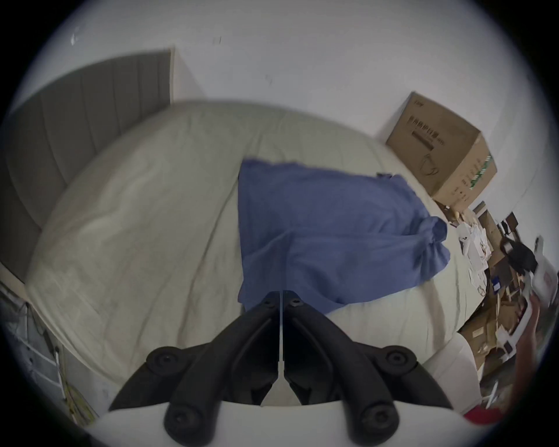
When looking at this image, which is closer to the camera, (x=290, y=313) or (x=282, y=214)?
(x=290, y=313)

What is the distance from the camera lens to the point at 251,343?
6.0 cm

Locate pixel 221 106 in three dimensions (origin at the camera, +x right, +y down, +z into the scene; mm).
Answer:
(-284, -577, 644)

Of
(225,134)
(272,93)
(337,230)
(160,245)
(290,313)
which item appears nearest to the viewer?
(290,313)

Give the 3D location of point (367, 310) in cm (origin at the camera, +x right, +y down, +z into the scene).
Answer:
(14.0, 13.8, 21.8)

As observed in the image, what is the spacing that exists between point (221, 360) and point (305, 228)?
0.747 ft

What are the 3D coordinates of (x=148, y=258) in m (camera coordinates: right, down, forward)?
(-0.189, 0.050, 0.187)

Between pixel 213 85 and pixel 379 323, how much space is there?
1.205 m

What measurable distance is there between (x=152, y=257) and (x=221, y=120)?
54.6cm

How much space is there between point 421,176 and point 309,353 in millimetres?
1079

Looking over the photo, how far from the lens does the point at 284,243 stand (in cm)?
24.2

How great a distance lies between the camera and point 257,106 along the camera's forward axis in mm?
716

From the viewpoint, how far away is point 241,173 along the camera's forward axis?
33.4 centimetres

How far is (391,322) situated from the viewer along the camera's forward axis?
0.210m

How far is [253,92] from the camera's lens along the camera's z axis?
753mm

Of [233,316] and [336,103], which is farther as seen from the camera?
[336,103]

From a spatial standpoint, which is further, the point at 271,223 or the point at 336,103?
the point at 336,103

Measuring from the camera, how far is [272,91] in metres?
0.753

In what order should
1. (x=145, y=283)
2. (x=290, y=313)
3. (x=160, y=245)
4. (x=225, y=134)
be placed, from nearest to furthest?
(x=290, y=313)
(x=145, y=283)
(x=160, y=245)
(x=225, y=134)

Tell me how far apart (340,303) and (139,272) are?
287mm

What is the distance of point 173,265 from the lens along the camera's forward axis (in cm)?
19.4

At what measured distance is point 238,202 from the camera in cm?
28.6
